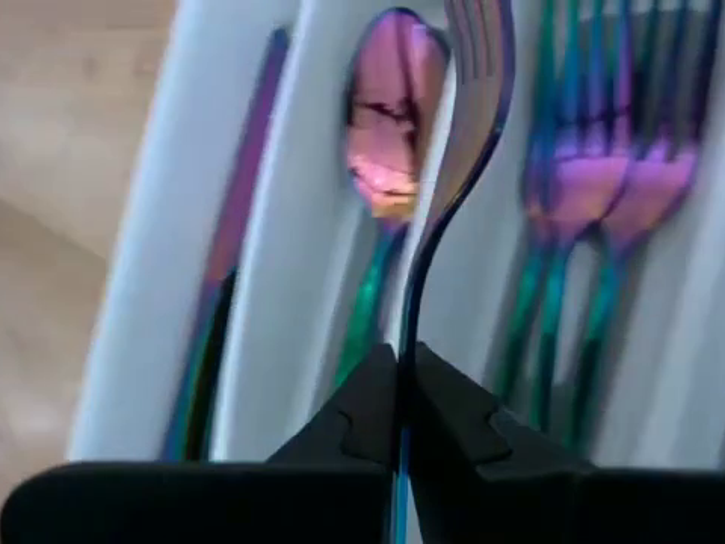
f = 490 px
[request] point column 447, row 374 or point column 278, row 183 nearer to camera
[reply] Going with point column 447, row 374.
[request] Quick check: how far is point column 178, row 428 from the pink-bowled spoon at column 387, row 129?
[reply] It's about 14.7 cm.
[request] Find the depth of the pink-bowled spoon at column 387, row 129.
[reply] I'd estimate 14.9 cm.
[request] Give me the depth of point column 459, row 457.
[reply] 6.4 cm, roughly.
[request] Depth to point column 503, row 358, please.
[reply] It's about 14.4 cm away.
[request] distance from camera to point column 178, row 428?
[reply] Maybe 20.1 cm.
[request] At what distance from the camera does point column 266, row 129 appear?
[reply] 20.2 cm, roughly.
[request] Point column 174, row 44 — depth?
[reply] 19.3 cm or so.
